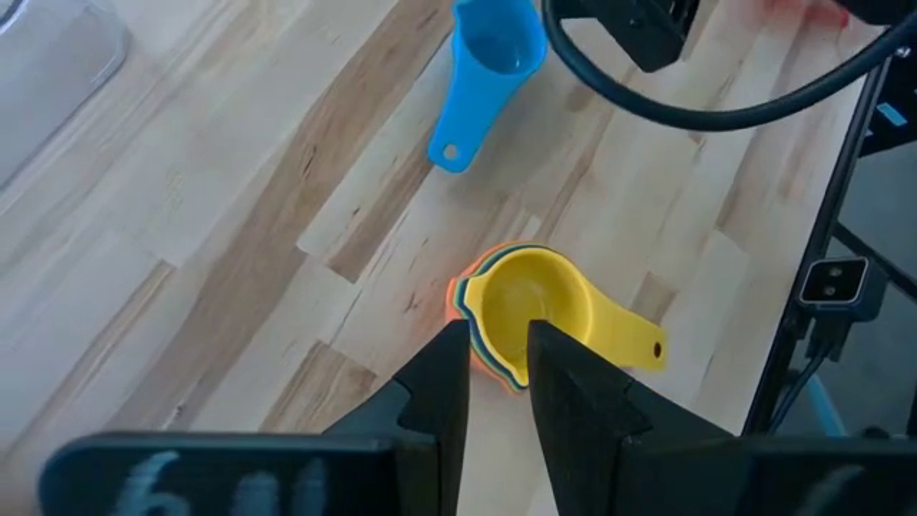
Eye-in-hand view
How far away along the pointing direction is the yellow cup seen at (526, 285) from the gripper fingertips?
16.4 cm.
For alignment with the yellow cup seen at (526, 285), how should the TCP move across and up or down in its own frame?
Right 2.9 cm, down 5.5 cm.
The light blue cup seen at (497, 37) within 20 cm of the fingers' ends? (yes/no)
No.
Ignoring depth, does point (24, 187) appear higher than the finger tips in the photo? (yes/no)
Yes.
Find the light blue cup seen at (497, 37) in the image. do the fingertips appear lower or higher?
Lower.
